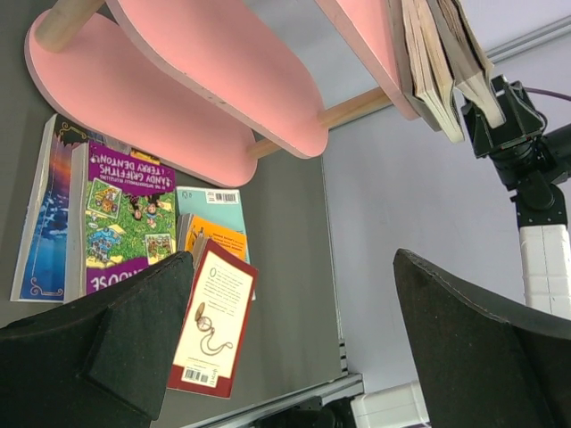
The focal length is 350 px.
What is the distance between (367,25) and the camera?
0.339m

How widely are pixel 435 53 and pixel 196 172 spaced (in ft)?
1.232

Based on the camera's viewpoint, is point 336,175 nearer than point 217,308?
No

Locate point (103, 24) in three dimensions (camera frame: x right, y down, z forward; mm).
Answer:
(-259, -265, 479)

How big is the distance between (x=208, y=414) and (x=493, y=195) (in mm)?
751

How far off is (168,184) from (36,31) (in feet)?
0.750

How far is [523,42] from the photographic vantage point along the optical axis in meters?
0.828

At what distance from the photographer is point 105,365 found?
0.268ft

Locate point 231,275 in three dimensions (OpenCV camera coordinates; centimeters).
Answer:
(-9.0, 9.3, 53.4)

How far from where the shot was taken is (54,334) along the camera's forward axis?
65 mm

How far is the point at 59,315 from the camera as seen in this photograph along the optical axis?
80 mm

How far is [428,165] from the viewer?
0.910m

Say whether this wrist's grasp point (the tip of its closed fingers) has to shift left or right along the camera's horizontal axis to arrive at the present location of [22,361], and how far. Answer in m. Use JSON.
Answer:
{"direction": "left", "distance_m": 0.045}

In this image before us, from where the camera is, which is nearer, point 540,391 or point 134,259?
point 540,391

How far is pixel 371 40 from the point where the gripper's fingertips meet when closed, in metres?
0.280

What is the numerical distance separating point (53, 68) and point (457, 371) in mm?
509

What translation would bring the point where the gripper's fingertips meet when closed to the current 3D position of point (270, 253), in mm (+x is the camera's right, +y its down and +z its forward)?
(-40, 61, 565)

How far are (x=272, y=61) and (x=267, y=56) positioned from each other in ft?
0.039

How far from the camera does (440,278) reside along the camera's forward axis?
10.6 centimetres

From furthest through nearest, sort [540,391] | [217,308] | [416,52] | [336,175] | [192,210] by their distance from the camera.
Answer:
[336,175]
[192,210]
[217,308]
[416,52]
[540,391]

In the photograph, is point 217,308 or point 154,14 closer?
point 154,14

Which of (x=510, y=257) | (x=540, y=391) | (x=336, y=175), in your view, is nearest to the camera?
(x=540, y=391)

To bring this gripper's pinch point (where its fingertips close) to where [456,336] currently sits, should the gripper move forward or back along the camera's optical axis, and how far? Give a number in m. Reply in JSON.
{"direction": "back", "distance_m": 0.058}

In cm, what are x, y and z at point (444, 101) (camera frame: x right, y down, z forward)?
(17.4, -12.7, 38.9)

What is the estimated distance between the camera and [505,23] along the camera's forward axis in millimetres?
815

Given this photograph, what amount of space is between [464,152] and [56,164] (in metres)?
0.852

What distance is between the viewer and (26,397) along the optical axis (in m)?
0.061
